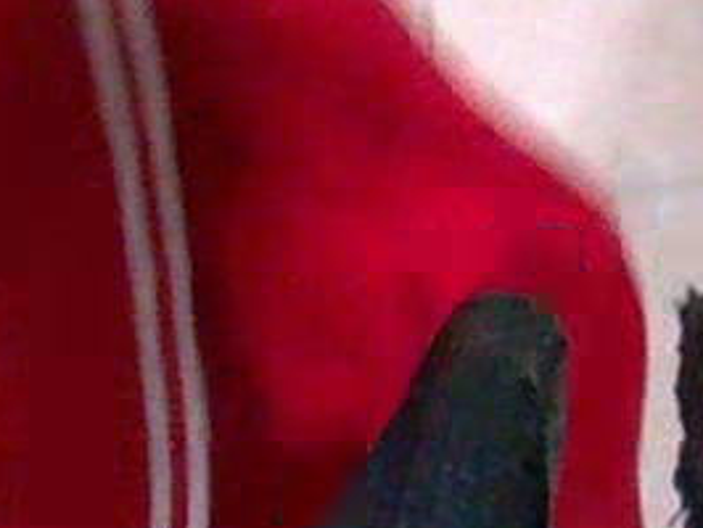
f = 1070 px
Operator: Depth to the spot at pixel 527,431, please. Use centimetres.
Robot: 7.3
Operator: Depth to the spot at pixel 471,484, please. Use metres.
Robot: 0.068
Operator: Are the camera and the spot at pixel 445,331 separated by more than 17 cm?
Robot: No
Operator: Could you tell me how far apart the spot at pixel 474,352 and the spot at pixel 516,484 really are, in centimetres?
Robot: 1.6
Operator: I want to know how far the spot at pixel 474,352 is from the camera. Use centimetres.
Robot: 8.2
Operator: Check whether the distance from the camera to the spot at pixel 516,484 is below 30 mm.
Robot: No
